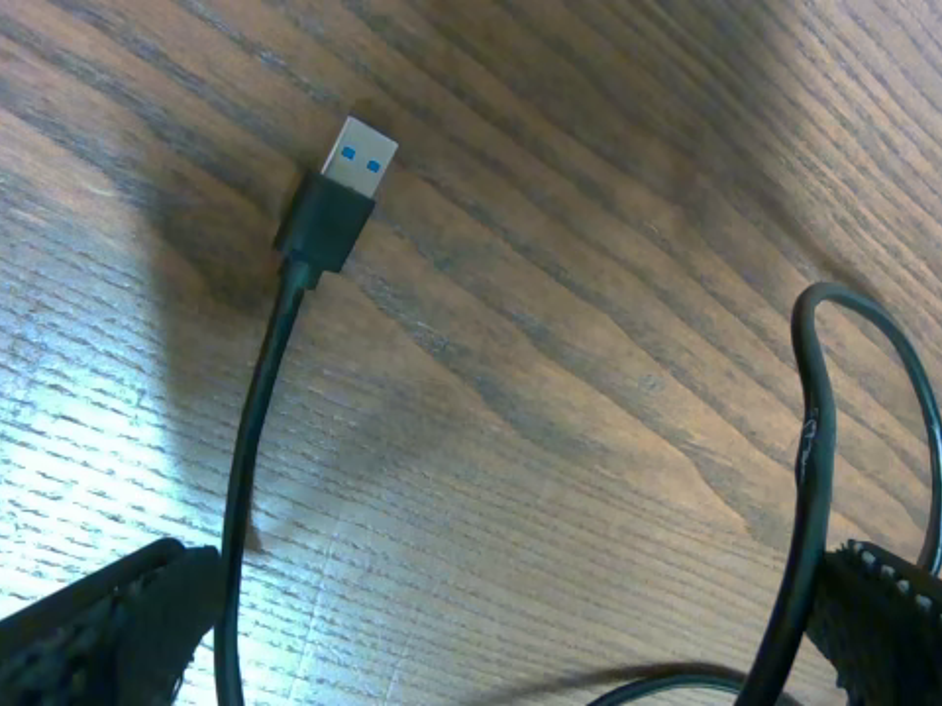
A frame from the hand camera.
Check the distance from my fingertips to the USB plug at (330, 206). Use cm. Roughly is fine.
8
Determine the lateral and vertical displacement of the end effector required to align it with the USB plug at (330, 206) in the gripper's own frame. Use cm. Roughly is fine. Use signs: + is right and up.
-4, 4
